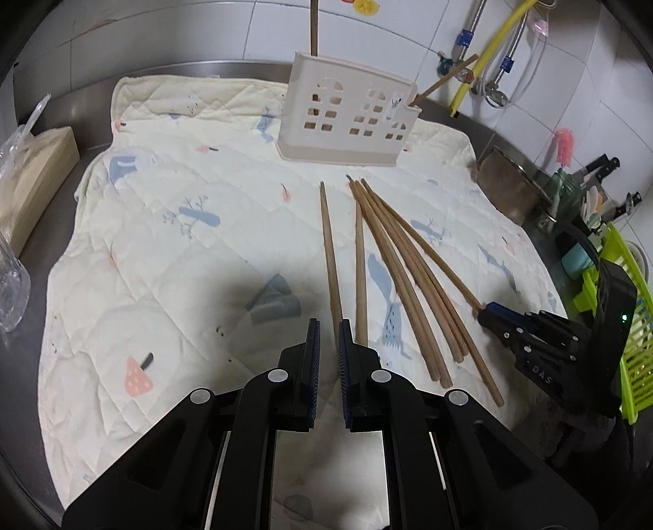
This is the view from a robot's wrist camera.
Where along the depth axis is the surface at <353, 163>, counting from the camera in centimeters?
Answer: Somewhere near 34.2 cm.
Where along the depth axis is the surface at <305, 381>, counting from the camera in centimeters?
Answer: Somewhere near 7.3 cm.
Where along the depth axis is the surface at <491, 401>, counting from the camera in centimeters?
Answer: Somewhere near 16.4 cm.
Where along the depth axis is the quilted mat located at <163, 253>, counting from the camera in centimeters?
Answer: Somewhere near 17.7 cm.
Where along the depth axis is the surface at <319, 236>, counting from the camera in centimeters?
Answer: Somewhere near 23.6 cm.
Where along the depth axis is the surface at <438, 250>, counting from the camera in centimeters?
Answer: Somewhere near 27.2 cm.
